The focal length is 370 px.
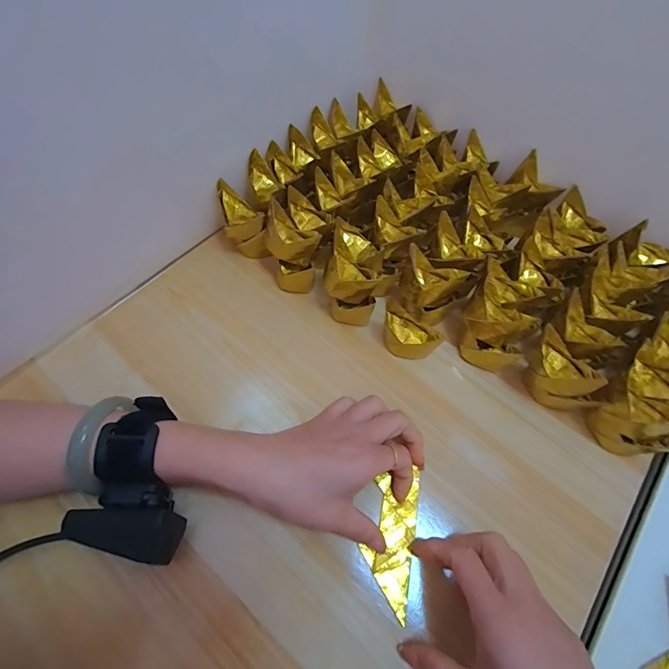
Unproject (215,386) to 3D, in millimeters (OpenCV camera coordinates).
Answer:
(-109, 48, 339)

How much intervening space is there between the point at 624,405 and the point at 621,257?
15.1 cm

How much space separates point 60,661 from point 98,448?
0.418 ft

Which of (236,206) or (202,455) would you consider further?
(236,206)

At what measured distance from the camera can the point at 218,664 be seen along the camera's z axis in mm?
235

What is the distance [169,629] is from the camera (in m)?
0.242

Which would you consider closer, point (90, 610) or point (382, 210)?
point (90, 610)

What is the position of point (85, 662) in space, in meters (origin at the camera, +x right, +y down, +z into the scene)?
(-0.152, 0.200, 0.226)

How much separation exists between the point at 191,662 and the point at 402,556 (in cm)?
15.1

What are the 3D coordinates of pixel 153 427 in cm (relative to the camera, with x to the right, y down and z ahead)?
(-11.8, 6.1, 24.1)

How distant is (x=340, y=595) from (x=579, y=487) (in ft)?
0.702

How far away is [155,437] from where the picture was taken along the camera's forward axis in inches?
9.35

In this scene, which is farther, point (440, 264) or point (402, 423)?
point (440, 264)

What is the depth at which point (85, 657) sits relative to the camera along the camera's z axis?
22.7 cm

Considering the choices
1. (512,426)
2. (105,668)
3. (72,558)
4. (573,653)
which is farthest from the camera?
(512,426)

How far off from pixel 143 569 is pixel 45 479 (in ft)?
0.299

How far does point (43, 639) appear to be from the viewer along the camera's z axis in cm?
22.8

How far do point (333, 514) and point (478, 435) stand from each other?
0.560ft

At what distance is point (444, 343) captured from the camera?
1.193 ft

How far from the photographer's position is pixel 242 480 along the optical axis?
9.11 inches

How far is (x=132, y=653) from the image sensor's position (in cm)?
23.2

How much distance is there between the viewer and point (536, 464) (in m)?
0.326

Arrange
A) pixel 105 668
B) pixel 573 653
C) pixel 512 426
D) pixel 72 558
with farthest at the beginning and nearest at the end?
pixel 512 426 → pixel 72 558 → pixel 105 668 → pixel 573 653
